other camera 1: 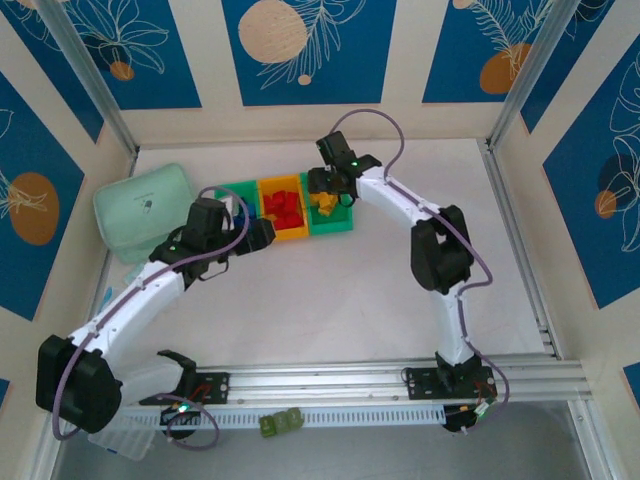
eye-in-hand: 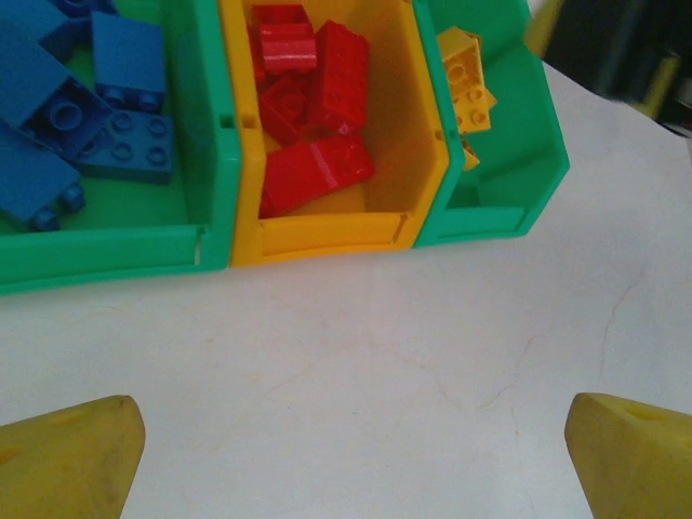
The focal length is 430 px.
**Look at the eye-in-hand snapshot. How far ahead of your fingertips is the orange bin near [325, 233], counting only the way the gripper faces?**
14.9 centimetres

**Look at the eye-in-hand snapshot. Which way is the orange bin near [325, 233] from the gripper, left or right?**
left

